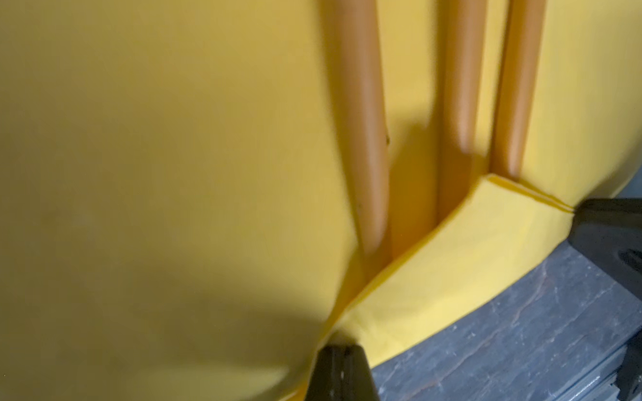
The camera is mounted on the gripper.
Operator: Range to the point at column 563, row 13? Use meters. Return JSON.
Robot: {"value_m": 0.078}
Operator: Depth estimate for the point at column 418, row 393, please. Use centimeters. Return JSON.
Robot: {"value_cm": 13.0}
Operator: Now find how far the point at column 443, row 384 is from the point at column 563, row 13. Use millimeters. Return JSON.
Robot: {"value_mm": 131}
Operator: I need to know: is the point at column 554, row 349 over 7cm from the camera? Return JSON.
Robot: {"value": true}
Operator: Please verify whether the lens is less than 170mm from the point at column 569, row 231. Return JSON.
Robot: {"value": true}
